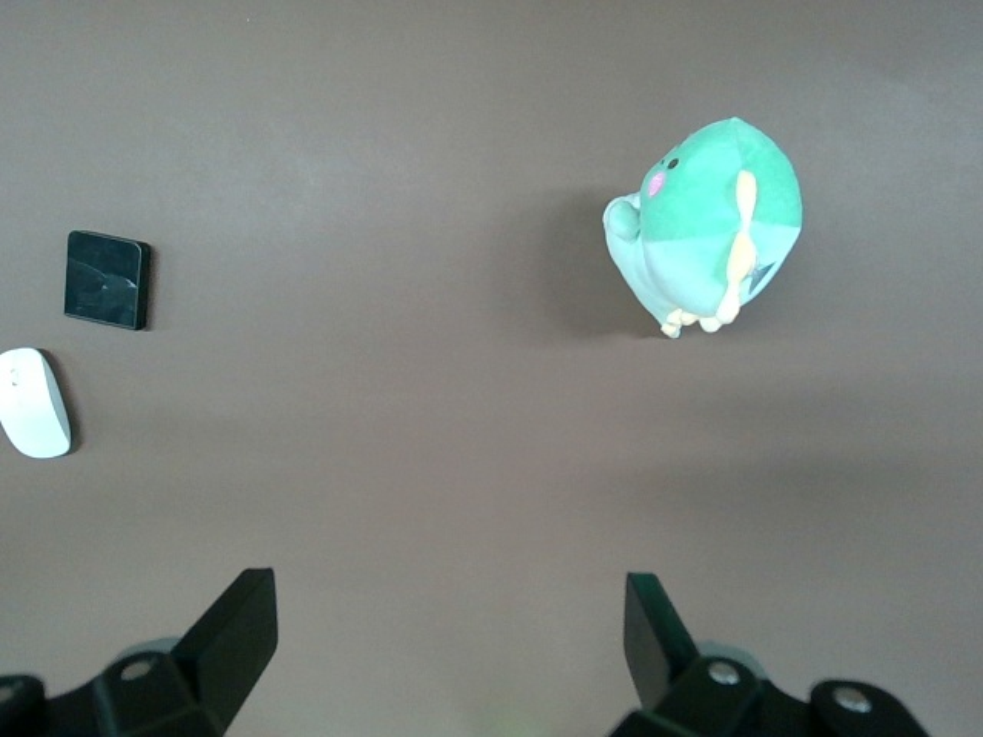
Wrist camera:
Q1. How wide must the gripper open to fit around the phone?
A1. 0.078 metres

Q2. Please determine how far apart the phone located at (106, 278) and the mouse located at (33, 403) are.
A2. 0.146 metres

